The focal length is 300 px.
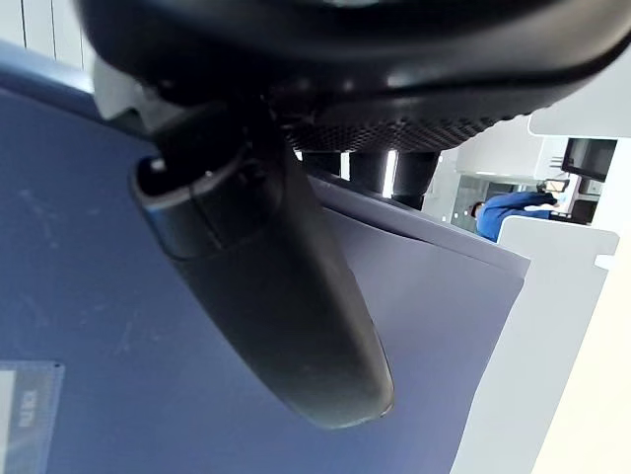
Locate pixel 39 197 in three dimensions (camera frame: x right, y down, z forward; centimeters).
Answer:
(-8.0, -1.1, 8.3)

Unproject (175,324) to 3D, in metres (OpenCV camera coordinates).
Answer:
(-0.051, 0.029, 0.101)

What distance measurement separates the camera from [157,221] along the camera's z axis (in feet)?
0.181

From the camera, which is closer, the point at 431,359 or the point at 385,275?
the point at 385,275

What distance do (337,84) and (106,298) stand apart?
9.6 centimetres

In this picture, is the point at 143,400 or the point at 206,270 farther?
the point at 143,400

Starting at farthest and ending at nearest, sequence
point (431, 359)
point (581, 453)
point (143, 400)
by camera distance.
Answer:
point (581, 453) > point (431, 359) > point (143, 400)

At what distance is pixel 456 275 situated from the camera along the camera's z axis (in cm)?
14.2

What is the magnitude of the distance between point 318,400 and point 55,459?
99 millimetres

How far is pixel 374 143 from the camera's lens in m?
0.082

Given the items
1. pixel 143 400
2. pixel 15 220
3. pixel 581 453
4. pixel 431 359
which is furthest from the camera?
pixel 581 453

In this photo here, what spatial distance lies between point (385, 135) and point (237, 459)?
5.41 inches

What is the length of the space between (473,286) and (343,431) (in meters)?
0.092

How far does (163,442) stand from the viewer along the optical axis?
4.49 inches

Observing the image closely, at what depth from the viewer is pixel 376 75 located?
0.172 feet

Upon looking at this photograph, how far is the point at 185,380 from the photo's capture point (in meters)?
0.107

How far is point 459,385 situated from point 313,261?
152mm

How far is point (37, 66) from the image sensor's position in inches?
2.95

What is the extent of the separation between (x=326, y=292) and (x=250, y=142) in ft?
0.117

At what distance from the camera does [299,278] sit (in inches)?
2.49

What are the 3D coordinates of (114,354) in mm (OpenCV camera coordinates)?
(-70, 39, 98)

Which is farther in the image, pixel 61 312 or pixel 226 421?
pixel 226 421

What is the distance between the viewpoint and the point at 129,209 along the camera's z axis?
9.0cm
